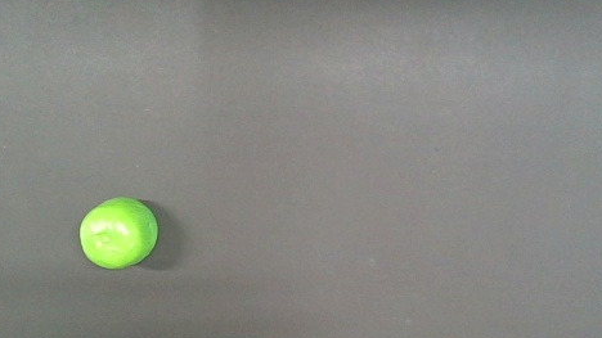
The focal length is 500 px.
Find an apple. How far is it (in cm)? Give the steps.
Pixel: (118, 233)
Endpoints: (83, 251), (154, 216)
Size in the image = √((154 - 83)² + (251 - 216)²) = 79 px
Actual size ≈ 8.3 cm
Distance = focal length · actual size / size in the image = 500 · 8.3 / 79 = 52.5 cm
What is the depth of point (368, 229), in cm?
57.6
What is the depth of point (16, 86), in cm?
55.2
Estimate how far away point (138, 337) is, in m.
0.606
